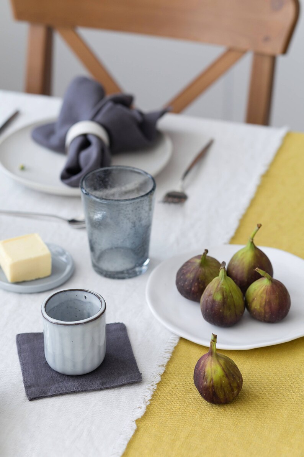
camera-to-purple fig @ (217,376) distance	72.5 cm.
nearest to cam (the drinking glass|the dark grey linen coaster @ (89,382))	The dark grey linen coaster.
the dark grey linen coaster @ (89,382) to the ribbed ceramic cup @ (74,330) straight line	5.3 cm.
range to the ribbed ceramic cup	74.3 cm.
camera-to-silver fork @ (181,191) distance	108.2 cm.
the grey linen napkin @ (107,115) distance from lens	113.2 cm.
